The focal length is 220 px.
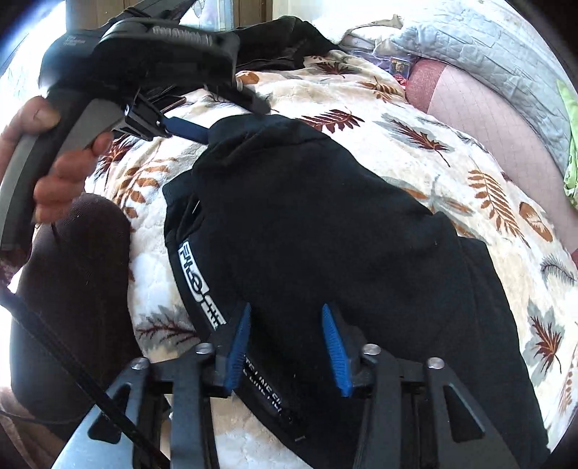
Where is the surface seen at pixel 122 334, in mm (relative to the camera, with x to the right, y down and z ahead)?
(-137, 72, 140)

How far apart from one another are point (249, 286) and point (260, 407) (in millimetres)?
73

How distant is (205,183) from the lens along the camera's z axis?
15.7cm

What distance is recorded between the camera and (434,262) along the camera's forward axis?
13.5cm

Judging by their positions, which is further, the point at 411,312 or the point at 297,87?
the point at 297,87

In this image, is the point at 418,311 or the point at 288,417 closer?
the point at 288,417

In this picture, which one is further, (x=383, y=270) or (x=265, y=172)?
(x=265, y=172)

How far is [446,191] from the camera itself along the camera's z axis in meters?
0.22

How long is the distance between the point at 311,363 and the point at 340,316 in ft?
0.11

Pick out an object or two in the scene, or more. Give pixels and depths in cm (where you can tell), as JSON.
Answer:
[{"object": "black pants", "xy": [325, 231], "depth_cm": 14.1}, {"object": "leaf-patterned blanket", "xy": [433, 152], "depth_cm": 27.3}, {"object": "dark-clothed knee", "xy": [72, 274]}, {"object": "white-lettered waistband", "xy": [197, 284], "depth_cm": 13.6}]

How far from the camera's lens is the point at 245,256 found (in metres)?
0.14

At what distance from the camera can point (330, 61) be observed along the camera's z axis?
17.59 inches

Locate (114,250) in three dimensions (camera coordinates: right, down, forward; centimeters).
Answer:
(-15.6, 0.2, 16.0)

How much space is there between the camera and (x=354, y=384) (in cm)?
6.1

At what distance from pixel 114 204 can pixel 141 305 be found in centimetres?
12.2

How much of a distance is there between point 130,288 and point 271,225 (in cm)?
13.8

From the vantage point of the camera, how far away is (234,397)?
0.370ft

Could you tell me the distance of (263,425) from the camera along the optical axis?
0.10 metres
